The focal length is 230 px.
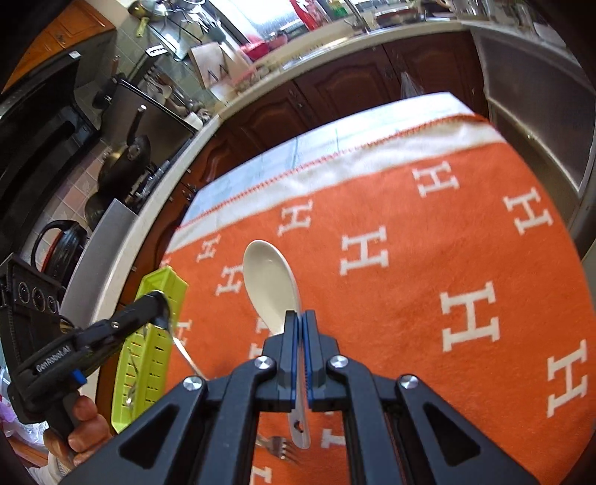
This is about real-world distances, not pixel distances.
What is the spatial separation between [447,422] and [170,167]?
2.810ft

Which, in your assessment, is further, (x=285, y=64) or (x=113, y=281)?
(x=285, y=64)

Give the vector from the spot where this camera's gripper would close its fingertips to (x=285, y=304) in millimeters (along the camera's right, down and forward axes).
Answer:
(-9, -9, 2)

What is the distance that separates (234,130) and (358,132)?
745mm

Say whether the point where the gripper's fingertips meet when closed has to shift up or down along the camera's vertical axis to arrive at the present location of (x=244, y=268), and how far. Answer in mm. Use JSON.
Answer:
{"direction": "up", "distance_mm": 30}

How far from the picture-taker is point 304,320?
11.4cm

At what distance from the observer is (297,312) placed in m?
0.119

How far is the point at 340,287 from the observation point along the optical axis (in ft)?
0.658

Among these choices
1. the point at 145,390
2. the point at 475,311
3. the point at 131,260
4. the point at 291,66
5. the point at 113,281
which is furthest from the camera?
the point at 291,66

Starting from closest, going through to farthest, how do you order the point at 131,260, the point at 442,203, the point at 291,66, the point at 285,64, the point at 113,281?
the point at 442,203 → the point at 113,281 → the point at 131,260 → the point at 291,66 → the point at 285,64

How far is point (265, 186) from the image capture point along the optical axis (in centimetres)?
37.4

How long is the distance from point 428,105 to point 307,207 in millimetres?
289

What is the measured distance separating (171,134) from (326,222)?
939 mm

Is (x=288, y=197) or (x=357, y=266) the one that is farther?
(x=288, y=197)

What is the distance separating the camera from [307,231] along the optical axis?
261 mm

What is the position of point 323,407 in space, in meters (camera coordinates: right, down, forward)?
(0.008, 0.051, 0.065)

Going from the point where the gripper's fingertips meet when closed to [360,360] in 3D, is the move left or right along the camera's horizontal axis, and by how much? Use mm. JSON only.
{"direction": "right", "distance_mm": 46}

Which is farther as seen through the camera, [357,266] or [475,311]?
[357,266]

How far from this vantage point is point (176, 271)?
0.400 metres

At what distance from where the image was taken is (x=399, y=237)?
0.194 metres

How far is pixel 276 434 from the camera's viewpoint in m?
0.152

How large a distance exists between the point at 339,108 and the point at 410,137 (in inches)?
25.14

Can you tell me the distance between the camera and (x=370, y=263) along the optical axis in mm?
196

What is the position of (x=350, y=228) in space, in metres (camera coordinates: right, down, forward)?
(0.053, -0.030, 0.230)

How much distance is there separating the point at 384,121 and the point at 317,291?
0.307m

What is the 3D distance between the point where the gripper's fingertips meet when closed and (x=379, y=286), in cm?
8.5

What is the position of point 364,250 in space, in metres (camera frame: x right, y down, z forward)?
(0.061, -0.007, 0.207)
